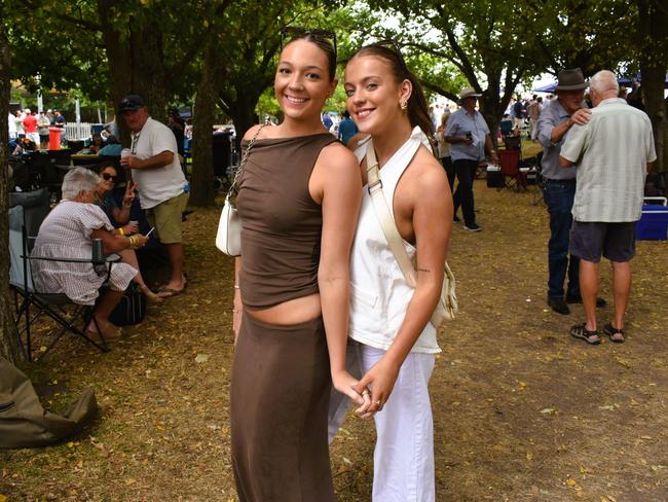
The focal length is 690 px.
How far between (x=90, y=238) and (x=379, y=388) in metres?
3.82

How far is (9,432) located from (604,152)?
4322 mm

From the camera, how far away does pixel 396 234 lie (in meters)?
2.11

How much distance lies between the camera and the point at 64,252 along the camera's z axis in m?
5.11

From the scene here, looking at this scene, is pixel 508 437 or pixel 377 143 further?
pixel 508 437

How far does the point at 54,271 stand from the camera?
16.4ft

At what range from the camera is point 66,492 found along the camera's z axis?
3387 mm

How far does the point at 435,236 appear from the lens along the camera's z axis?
6.75 ft

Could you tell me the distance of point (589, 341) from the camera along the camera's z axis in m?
5.37

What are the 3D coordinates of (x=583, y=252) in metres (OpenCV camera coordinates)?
(1.90, 0.01, 5.28)

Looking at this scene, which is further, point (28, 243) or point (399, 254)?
point (28, 243)

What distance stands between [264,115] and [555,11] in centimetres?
2770

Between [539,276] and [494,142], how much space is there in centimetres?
1180

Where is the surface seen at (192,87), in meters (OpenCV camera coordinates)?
(-3.15, -3.64, 15.45)

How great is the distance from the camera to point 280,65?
6.98ft

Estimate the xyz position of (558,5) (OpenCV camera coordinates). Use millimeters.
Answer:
(4599, -5020, 14180)

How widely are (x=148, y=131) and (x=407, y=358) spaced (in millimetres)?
5016

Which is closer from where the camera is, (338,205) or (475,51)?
(338,205)

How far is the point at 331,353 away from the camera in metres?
2.10

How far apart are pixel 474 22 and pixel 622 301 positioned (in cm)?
1403

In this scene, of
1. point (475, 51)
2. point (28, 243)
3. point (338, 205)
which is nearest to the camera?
point (338, 205)

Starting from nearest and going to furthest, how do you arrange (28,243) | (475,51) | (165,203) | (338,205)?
1. (338,205)
2. (28,243)
3. (165,203)
4. (475,51)

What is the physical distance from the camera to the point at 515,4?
14.9 metres
